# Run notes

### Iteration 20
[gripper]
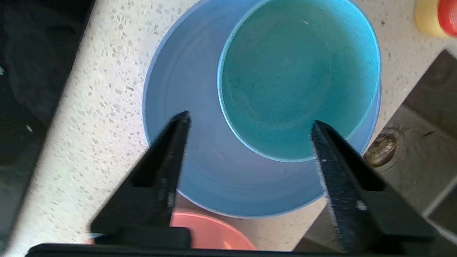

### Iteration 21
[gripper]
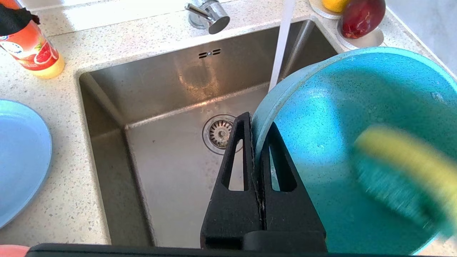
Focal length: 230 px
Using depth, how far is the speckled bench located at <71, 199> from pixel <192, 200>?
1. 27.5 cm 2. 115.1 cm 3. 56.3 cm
1
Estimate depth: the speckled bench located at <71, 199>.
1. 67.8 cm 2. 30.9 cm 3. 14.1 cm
2
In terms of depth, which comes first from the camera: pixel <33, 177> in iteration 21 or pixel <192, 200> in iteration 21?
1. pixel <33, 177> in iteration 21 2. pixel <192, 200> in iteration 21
1
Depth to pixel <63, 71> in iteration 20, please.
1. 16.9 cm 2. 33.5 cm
1
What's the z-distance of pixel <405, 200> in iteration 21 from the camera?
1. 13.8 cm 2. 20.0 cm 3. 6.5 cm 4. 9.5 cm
1
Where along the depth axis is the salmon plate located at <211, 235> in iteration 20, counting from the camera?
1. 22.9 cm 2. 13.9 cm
1
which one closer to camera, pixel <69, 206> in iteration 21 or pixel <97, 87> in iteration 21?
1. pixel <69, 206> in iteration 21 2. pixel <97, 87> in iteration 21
1
